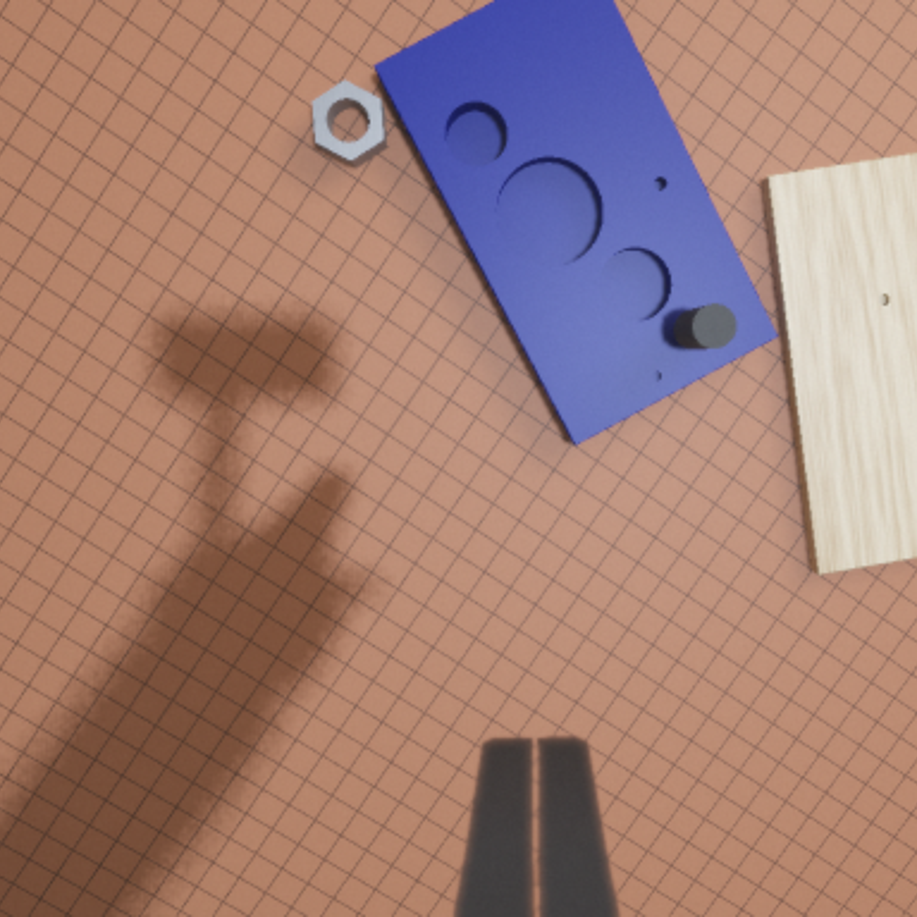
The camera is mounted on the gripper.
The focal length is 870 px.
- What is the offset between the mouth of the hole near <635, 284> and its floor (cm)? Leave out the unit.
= 1.2
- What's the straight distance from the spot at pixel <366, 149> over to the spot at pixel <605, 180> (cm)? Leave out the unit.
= 11.5
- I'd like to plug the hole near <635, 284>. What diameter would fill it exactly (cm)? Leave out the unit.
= 3.6
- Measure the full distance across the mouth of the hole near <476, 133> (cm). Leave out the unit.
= 3.0
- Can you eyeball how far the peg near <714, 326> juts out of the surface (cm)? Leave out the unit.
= 4.0
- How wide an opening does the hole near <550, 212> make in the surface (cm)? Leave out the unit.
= 5.2
